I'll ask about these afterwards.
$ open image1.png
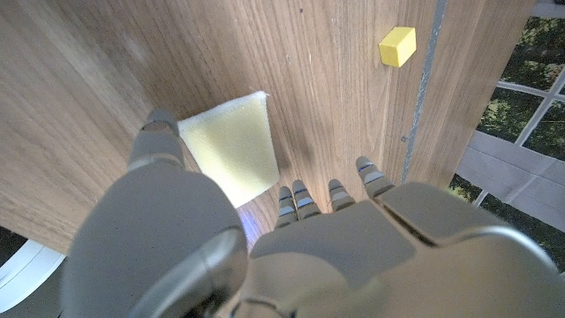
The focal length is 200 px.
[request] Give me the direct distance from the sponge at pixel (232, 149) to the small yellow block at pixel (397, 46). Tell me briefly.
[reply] Around 7.8 inches.
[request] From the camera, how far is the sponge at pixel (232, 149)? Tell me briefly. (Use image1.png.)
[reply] Close to 7.5 inches.
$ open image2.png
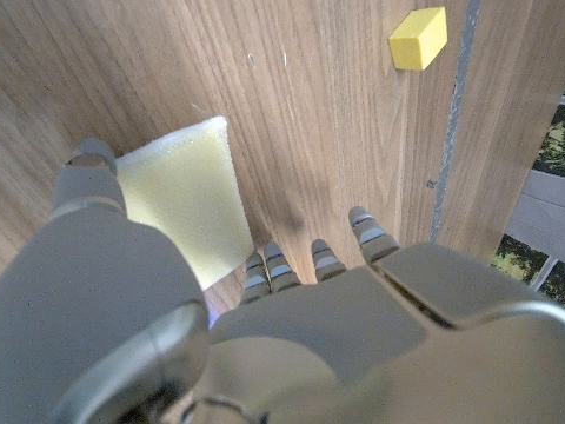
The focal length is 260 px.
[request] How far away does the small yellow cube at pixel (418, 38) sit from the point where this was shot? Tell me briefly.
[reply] Around 7.8 inches.
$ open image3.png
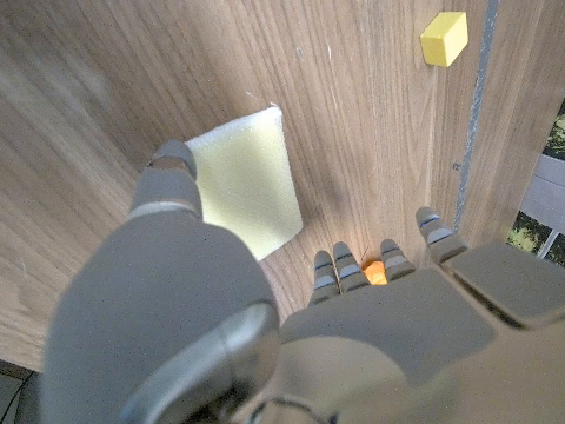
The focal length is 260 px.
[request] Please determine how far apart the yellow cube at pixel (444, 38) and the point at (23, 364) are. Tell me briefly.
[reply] Roughly 14.5 inches in a straight line.
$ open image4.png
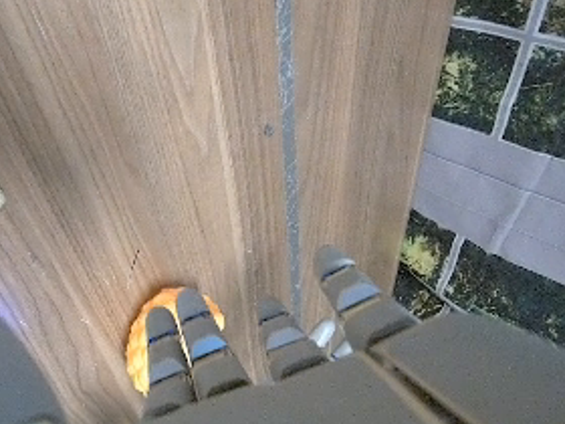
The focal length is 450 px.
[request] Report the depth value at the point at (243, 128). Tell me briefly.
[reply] About 16.4 inches from the camera.
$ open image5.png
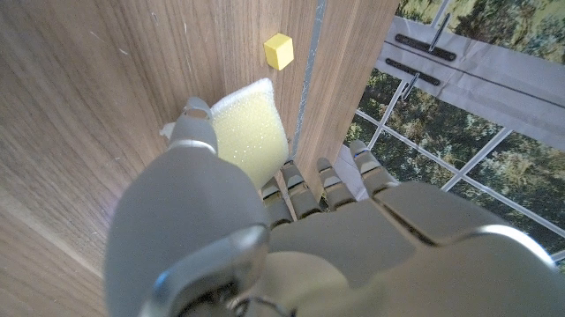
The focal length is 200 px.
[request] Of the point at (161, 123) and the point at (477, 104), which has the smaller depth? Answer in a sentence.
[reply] The point at (161, 123) is nearer.
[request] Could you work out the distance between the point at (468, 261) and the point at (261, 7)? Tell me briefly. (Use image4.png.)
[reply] Straight line: 20.6 inches.
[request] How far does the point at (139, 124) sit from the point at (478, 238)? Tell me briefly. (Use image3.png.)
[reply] 24.5 inches
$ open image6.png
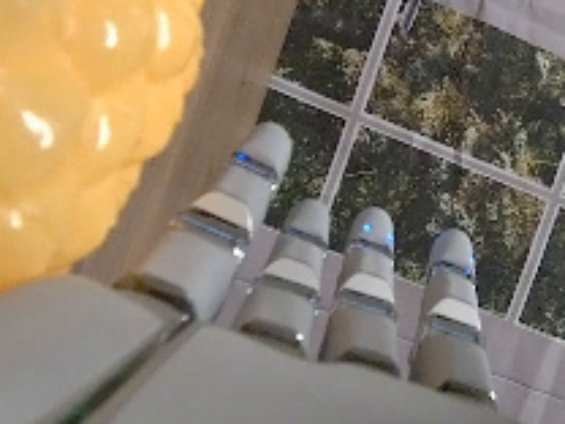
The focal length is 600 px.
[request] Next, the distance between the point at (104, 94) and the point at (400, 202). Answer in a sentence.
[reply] The distance is about 18.6 inches.
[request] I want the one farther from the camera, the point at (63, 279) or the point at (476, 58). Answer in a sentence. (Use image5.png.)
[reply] The point at (476, 58) lies farther out.
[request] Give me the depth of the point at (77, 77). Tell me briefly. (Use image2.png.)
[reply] 4.4 inches.
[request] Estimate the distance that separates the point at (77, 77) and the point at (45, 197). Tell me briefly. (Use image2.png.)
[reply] Around 2.3 inches, point to point.
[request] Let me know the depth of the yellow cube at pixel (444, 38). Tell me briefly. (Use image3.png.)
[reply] About 7.7 inches from the camera.
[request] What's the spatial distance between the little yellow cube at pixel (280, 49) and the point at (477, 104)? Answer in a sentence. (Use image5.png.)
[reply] That's roughly 15.9 inches.
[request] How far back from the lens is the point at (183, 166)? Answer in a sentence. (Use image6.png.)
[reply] I'd say 16.7 inches.
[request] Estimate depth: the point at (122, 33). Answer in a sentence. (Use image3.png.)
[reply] That's 5.4 inches.
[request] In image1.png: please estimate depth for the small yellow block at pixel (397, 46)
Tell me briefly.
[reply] Looks like 8.1 inches.
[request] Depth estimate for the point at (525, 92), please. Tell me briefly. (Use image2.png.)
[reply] 15.2 inches from the camera.
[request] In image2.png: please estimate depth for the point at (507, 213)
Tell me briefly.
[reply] Roughly 23.0 inches.
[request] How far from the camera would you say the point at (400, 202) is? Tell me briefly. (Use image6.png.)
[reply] 21.5 inches or so.
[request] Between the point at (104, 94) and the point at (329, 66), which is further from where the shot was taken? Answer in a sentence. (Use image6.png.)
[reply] The point at (329, 66) lies farther out.
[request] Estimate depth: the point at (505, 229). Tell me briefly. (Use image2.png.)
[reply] Approximately 24.5 inches.
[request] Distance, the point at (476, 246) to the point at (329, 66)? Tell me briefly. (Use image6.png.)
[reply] Around 7.9 inches.
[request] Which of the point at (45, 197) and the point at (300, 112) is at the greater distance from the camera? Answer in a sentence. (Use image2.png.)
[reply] That's the point at (300, 112).
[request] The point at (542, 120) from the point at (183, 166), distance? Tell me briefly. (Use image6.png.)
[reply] About 12.3 inches, straight-line.
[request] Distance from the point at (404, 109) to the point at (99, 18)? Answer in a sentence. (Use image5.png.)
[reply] I'd say 21.4 inches.
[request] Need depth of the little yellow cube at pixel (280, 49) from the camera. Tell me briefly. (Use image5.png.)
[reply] 9.0 inches.
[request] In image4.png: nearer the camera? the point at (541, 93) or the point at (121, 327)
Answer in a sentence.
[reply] I'd say the point at (121, 327).
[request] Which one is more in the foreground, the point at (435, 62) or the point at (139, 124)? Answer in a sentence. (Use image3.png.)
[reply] Pretty sure it's the point at (139, 124).
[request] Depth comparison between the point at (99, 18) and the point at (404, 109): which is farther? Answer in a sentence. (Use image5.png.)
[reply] It's the point at (404, 109).
